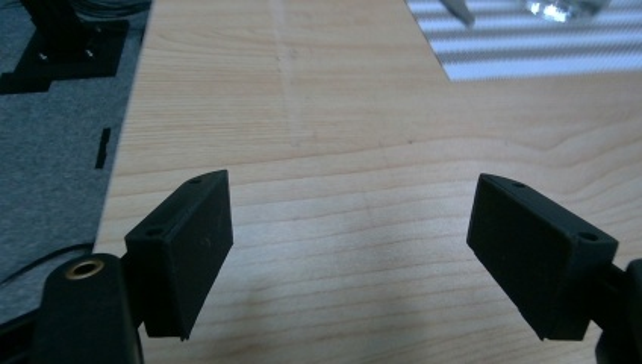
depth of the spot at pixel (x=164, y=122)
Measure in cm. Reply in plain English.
The camera sees the spot at pixel (x=164, y=122) at a depth of 16.1 centimeters.
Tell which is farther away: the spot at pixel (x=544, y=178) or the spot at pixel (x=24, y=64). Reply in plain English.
Between the spot at pixel (x=544, y=178) and the spot at pixel (x=24, y=64), the more distant from the lens is the spot at pixel (x=24, y=64).
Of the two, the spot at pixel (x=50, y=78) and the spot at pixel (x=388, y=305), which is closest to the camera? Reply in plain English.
The nearer to the camera, of the spot at pixel (x=50, y=78) and the spot at pixel (x=388, y=305), is the spot at pixel (x=388, y=305).
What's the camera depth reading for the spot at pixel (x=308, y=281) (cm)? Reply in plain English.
The camera's distance to the spot at pixel (x=308, y=281) comes out to 12.1 centimeters.
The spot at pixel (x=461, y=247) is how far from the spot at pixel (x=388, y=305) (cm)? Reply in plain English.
Measured point to point, the spot at pixel (x=388, y=305) and the spot at pixel (x=461, y=247) are 3.9 centimeters apart.
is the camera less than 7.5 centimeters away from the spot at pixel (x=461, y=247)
no
